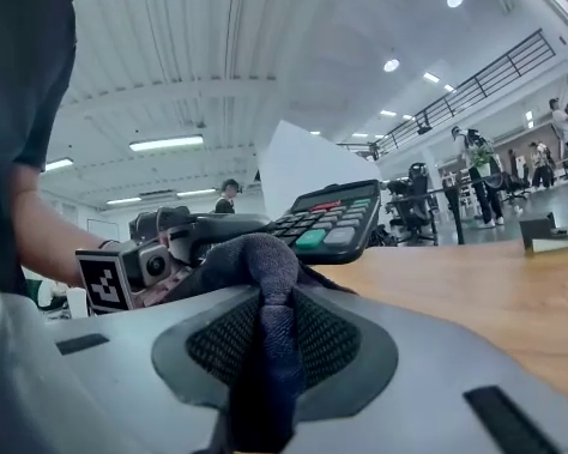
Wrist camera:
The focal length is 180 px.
1. Which is closer to the camera if you compare the cloth @ (x=261, y=267) and the spot at (x=130, y=164)?
(1) the spot at (x=130, y=164) (2) the cloth @ (x=261, y=267)
2
2. Okay, how far behind the spot at (x=174, y=143) does the spot at (x=124, y=206) sit?
(1) 7.02 m (2) 1.74 m (3) 3.49 m (4) 0.86 m
2
3. At what distance from the camera does the spot at (x=173, y=282) appear?
(1) 0.10 m (2) 0.16 m
2
4. Depth comparison between the spot at (x=302, y=161) and the spot at (x=392, y=259): which is farther?
(1) the spot at (x=302, y=161) (2) the spot at (x=392, y=259)
1
5. From this vantage point, how far off is the spot at (x=218, y=61)?
(1) 2.89 m (2) 2.07 m (3) 1.47 m (4) 1.05 m
3
